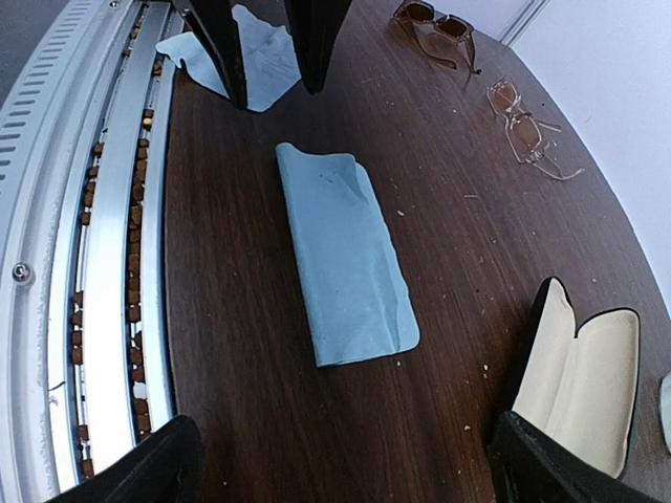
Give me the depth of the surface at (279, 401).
0.156 meters.

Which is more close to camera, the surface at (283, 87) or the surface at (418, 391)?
The surface at (418, 391).

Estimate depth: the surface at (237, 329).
0.165 meters.

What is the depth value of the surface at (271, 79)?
0.266 meters.

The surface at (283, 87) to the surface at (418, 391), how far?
0.243 meters.

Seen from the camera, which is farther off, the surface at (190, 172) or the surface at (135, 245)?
The surface at (190, 172).

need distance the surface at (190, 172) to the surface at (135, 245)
0.056 meters.

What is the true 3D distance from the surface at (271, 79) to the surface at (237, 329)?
0.205 meters.

